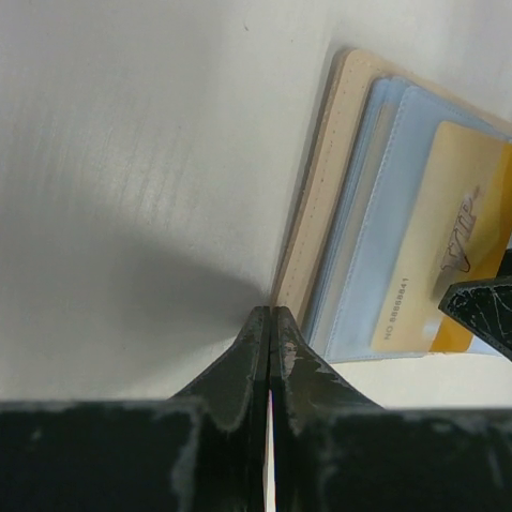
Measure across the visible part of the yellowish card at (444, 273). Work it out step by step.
Actual size ≈ 8.6 cm
Opposite edges: (418, 352), (490, 136)
Apparent size = √((490 - 418)² + (352 - 136)²) = 228 px
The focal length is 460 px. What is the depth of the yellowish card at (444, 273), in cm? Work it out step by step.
Distance = focal length × actual size / apparent size = 460 × 8.6 / 228 = 17.4 cm
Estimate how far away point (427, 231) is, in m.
0.167
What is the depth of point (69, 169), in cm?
10.7
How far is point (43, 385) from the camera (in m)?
0.118
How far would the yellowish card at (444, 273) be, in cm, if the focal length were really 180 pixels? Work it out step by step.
Distance = focal length × actual size / apparent size = 180 × 8.6 / 228 = 6.8 cm
